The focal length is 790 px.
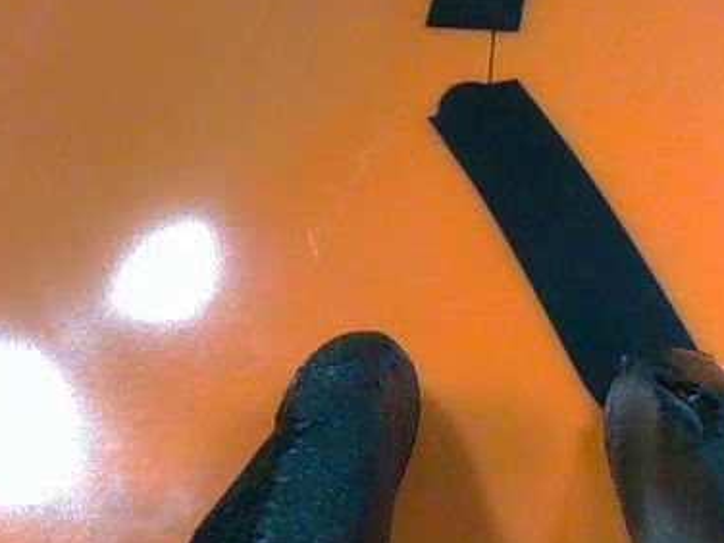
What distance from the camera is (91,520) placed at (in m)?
0.103

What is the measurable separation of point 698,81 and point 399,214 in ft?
0.198

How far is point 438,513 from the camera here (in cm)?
10.1

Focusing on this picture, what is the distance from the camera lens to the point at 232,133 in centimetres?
13.9

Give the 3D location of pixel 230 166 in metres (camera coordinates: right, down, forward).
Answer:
(-0.022, -0.017, 0.135)

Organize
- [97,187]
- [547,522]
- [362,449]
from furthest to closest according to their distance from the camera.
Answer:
[97,187]
[547,522]
[362,449]

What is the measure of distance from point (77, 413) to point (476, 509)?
5.6 centimetres

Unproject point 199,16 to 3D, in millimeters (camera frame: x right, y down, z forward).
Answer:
(-30, -47, 154)

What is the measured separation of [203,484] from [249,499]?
0.130ft

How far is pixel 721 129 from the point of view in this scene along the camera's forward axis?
13.2 centimetres

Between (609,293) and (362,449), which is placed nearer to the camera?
(362,449)

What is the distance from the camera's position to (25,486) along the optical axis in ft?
0.348

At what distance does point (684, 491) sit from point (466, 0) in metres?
0.110

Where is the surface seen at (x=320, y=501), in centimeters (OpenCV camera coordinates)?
(-0.3, 1.9, 6.5)

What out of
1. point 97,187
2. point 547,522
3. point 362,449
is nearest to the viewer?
point 362,449

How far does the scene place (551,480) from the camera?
0.337ft

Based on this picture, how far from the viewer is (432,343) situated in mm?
115

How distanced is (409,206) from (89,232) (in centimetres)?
5.0

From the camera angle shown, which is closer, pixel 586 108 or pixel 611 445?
pixel 611 445

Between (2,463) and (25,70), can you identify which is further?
(25,70)

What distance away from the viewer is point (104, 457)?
0.108 m

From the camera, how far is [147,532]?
3.97 inches

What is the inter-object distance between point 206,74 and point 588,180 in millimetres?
70
